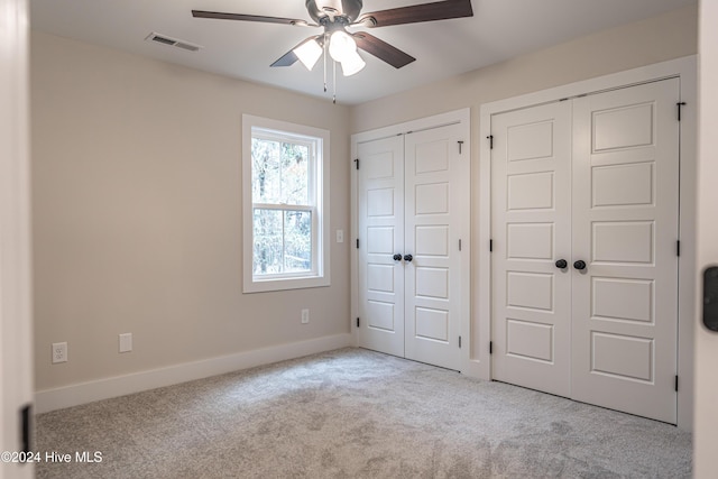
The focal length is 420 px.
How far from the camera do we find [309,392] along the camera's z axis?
3152 millimetres

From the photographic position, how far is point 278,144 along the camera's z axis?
4090 millimetres

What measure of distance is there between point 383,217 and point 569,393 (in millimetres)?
2186

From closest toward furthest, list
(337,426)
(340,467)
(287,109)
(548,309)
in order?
(340,467)
(337,426)
(548,309)
(287,109)

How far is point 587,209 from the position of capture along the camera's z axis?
292 centimetres

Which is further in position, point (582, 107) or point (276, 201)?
point (276, 201)

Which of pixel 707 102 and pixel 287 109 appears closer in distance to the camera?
pixel 707 102

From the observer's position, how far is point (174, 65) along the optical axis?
11.0 ft

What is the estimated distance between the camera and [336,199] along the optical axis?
4434 mm

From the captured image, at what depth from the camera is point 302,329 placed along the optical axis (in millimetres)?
4168

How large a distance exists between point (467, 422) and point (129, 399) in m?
2.32

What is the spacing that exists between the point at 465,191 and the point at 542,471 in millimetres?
2140

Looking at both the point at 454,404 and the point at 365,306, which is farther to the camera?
the point at 365,306

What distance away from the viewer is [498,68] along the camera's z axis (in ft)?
11.0

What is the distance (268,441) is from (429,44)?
109 inches

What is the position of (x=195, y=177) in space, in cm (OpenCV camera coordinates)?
(-134, -51, 348)

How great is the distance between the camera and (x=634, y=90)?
2732 millimetres

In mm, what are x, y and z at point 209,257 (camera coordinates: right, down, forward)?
(-1254, 150, 3555)

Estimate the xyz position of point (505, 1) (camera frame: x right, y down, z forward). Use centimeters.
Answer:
(85, -137, 245)

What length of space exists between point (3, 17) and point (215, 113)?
3.31 metres

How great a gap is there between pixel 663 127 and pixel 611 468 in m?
1.99

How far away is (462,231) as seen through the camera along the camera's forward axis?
11.8ft

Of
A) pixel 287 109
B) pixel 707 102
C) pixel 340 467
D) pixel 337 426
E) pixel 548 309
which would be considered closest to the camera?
pixel 707 102
